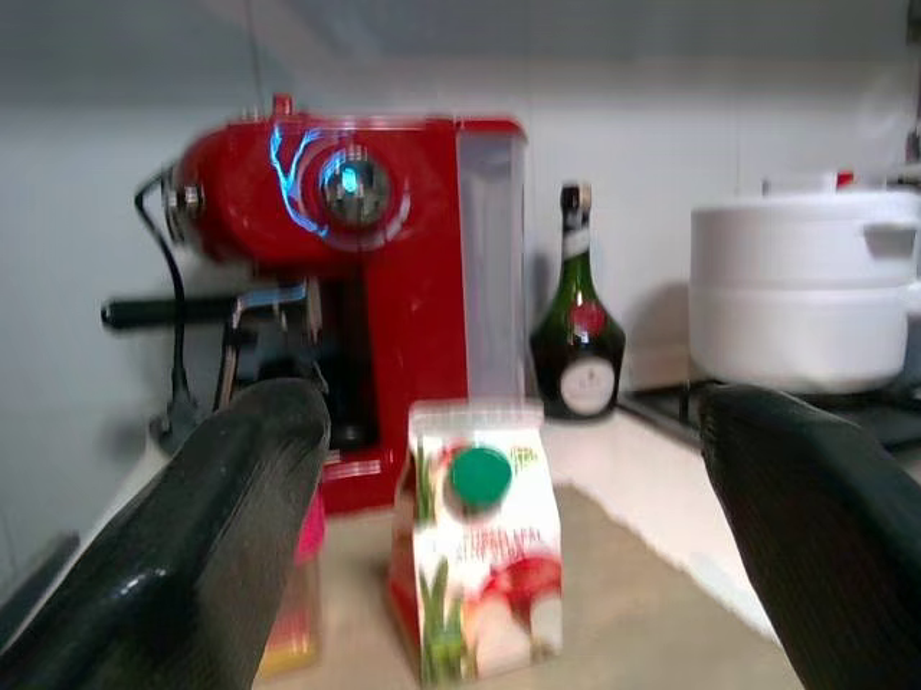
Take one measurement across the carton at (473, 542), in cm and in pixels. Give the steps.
True size ≈ 7.8 cm
Edges: (393, 544), (560, 540)
Size in the image = √((560 - 393)² + (544 - 540)²) = 167 px
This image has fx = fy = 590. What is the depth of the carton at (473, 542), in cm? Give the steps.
Depth = focal length × true size / size in the image = 590 × 7.8 / 167 = 27.6 cm
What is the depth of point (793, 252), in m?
0.50
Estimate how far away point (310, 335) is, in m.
0.49
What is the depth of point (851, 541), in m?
0.06
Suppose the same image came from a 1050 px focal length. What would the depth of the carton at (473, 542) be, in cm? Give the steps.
Depth = focal length × true size / size in the image = 1050 × 7.8 / 167 = 49.0 cm
